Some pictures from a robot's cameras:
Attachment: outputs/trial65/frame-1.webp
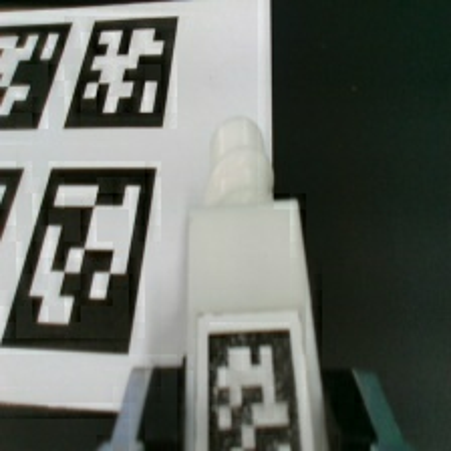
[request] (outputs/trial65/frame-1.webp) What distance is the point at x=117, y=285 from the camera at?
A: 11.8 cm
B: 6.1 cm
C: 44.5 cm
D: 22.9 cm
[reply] A
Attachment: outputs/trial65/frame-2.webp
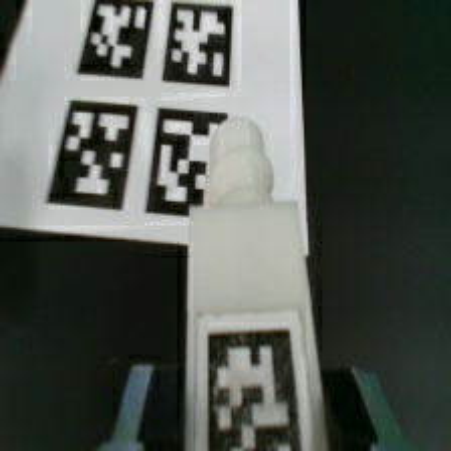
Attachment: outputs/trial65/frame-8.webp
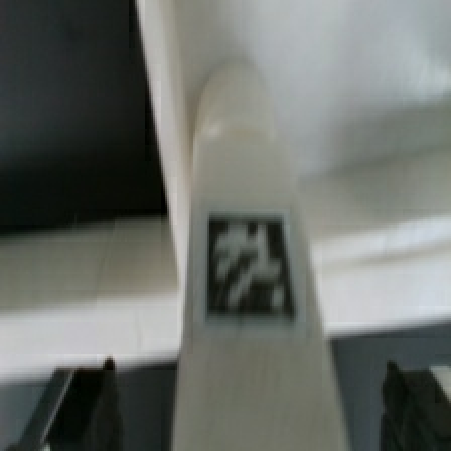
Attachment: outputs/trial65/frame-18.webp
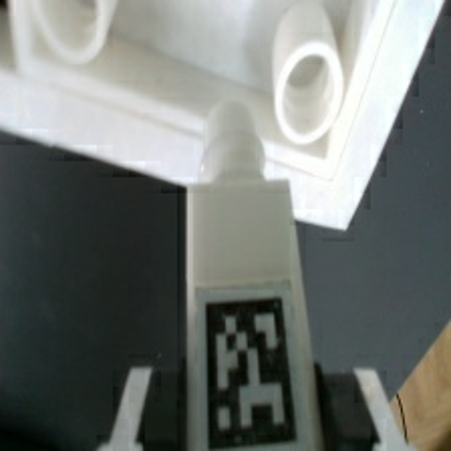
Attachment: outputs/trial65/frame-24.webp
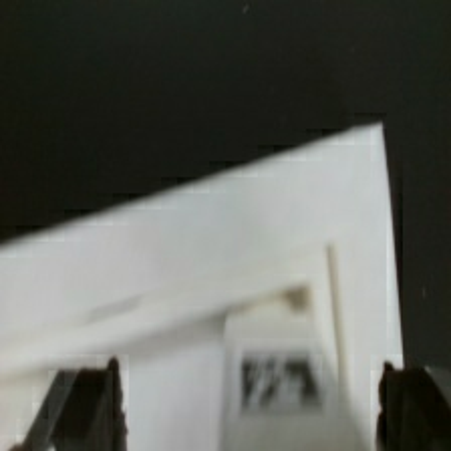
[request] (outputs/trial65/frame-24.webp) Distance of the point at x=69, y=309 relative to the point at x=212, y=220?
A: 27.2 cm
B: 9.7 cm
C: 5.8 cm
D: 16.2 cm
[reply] C
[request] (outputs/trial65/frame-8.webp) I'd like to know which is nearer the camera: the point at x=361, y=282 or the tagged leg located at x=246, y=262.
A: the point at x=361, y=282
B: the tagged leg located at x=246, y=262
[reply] B
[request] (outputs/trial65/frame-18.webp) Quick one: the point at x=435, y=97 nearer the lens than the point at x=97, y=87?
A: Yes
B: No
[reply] B
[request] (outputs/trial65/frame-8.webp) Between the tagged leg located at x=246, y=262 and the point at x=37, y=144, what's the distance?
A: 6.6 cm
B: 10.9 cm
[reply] B
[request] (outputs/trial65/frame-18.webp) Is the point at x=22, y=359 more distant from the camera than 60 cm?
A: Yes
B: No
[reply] B
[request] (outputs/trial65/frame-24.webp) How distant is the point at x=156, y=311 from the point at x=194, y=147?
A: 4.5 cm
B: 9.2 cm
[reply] A
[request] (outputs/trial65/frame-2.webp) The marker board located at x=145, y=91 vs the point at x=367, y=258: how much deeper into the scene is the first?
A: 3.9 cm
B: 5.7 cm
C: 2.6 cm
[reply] A
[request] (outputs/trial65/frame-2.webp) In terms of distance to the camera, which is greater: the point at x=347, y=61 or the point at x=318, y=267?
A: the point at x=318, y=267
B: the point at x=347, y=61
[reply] B
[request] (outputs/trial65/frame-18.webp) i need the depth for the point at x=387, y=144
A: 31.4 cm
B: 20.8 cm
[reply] B
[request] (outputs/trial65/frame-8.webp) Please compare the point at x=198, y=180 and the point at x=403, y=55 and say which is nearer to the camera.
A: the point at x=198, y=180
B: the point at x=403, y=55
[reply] A
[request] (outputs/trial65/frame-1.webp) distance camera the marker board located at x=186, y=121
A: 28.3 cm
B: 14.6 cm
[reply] B
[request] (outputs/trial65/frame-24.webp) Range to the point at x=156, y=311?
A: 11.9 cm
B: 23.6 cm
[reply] A
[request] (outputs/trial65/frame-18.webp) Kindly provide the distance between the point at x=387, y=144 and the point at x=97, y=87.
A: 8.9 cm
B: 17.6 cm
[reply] B
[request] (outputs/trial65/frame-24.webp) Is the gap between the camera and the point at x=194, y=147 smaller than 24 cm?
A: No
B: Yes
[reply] B
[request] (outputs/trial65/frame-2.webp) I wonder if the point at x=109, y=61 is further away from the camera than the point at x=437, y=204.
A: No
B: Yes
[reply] B
